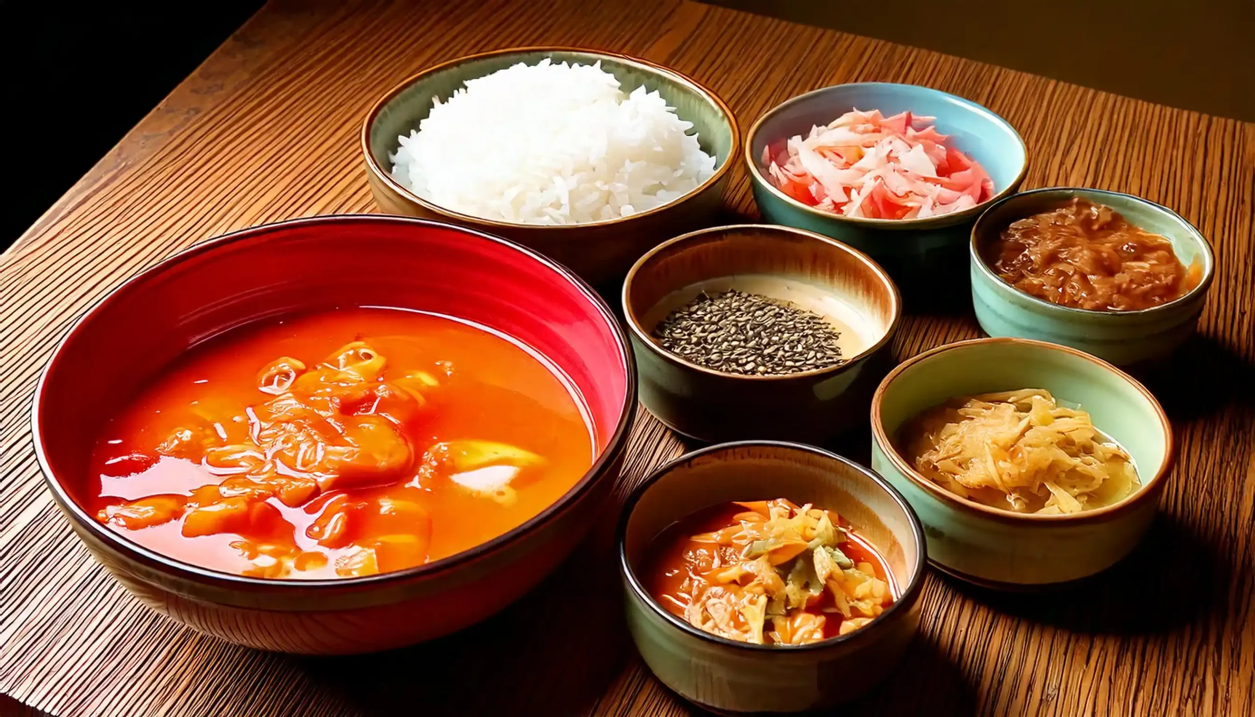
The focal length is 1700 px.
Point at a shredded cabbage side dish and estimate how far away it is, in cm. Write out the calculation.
Location: (1019, 454)
Edges: (906, 431), (1135, 476)
Apparent span = sqrt((1135 - 906)^2 + (476 - 431)^2) = 233 px
Real span: about 8.3 cm
Depth = focal length * real span / apparent span = 1700 * 8.3 / 233 = 60.6 cm
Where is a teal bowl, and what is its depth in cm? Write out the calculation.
Location: (1004, 530)
Edges: (871, 405), (1152, 512)
Apparent span = sqrt((1152 - 871)^2 + (512 - 405)^2) = 301 px
Real span: about 10.5 cm
Depth = focal length * real span / apparent span = 1700 * 10.5 / 301 = 59.3 cm
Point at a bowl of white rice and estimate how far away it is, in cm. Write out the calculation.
Location: (554, 153)
Edges: (362, 138), (731, 164)
Apparent span = sqrt((731 - 362)^2 + (164 - 138)^2) = 370 px
Real span: about 16.3 cm
Depth = focal length * real span / apparent span = 1700 * 16.3 / 370 = 74.9 cm
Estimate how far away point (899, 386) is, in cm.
62.7
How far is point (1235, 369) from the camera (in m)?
0.691
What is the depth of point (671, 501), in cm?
58.9
